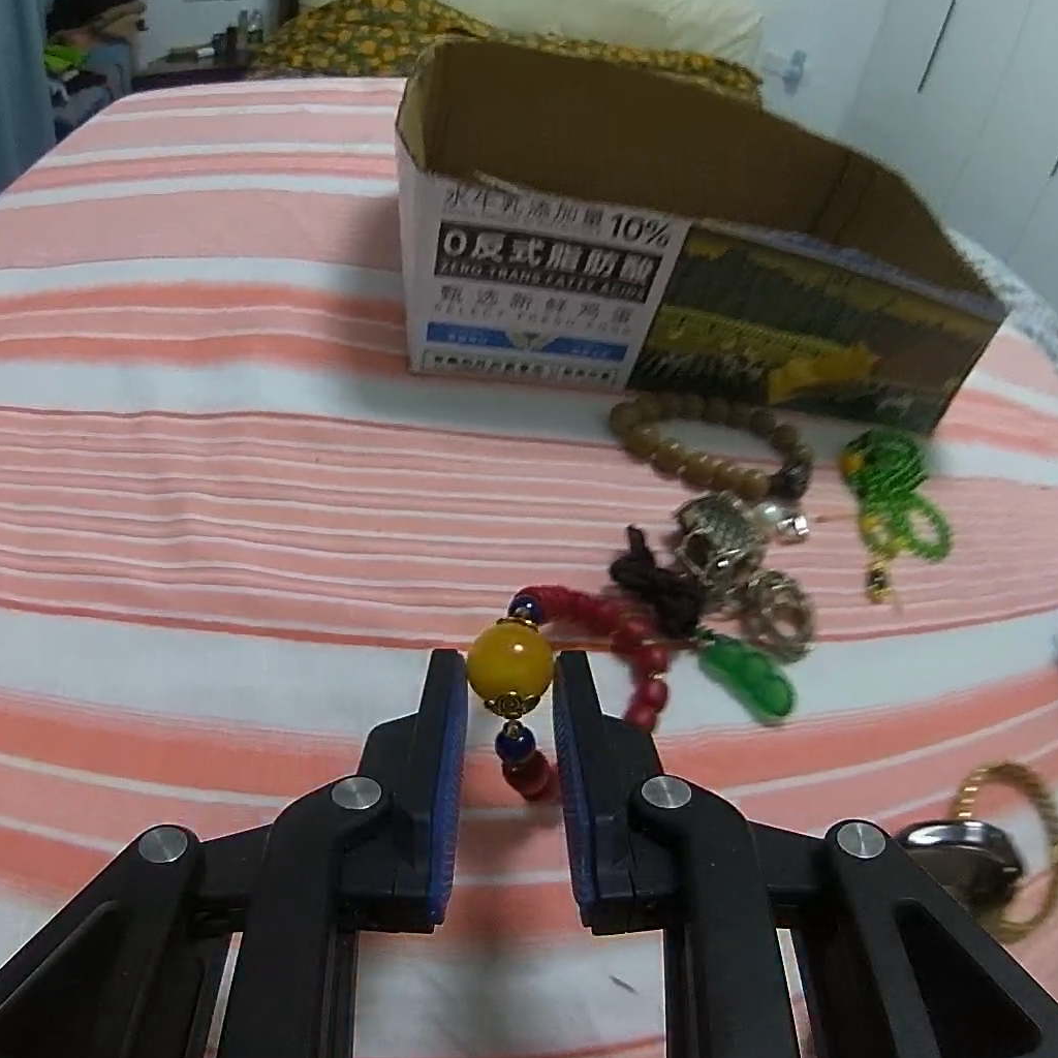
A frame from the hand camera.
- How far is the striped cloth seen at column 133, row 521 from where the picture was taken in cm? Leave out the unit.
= 17.3
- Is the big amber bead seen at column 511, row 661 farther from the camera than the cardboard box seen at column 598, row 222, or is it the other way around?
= cardboard box
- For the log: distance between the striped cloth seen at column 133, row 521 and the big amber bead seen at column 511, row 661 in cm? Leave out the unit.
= 13.1
